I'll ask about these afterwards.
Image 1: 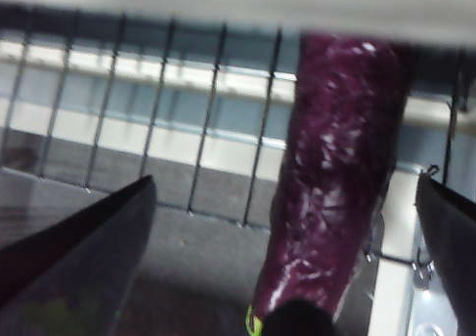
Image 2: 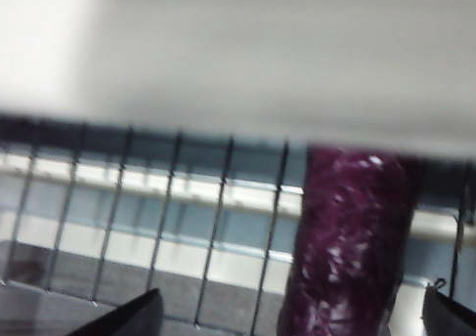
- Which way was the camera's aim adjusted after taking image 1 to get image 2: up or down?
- Up
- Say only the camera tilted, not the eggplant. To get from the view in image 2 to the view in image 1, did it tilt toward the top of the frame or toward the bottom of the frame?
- Toward the bottom of the frame
